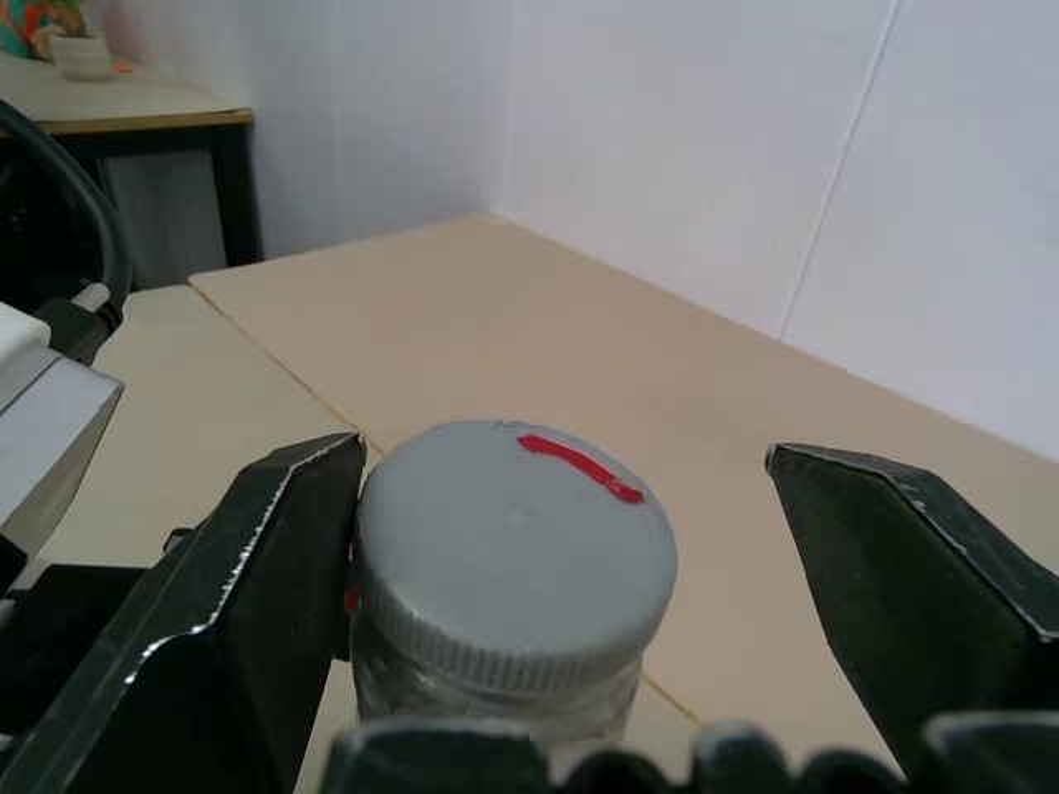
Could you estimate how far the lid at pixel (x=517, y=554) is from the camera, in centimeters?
Roughly 7.8 cm.
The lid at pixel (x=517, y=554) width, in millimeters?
Roughly 40 mm.
